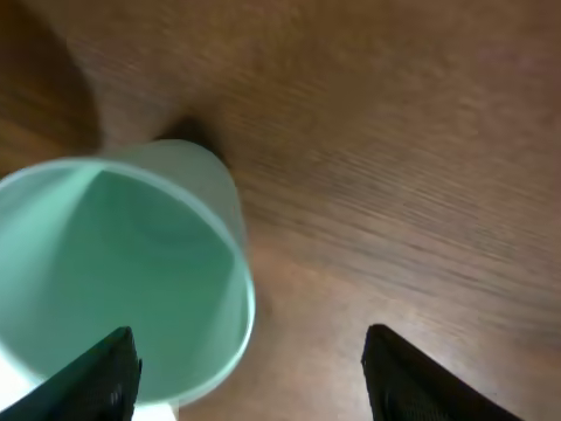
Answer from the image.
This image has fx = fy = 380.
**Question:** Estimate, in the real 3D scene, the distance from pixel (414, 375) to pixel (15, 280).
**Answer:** 11.5 centimeters.

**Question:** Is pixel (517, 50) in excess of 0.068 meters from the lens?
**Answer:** Yes.

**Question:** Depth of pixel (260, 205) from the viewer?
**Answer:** 17.5 centimeters.

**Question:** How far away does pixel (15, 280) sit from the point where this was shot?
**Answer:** 11.2 centimeters.

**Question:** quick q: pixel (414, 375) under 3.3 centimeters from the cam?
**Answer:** No.

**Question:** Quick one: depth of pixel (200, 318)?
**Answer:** 13.2 centimeters.

